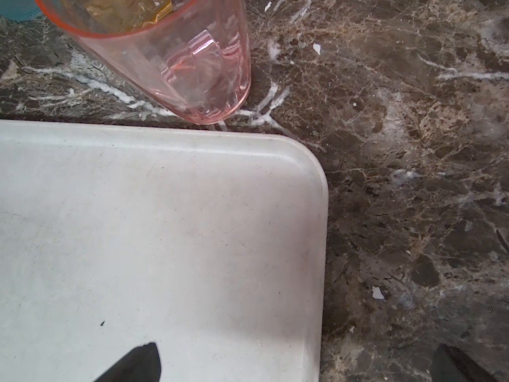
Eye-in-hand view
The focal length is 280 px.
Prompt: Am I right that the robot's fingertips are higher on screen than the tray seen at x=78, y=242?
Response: No.

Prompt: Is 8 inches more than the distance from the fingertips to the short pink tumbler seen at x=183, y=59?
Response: Yes.

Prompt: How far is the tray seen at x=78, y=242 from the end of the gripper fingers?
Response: From the end effector fingertips to the tray seen at x=78, y=242 it is 16.4 centimetres.

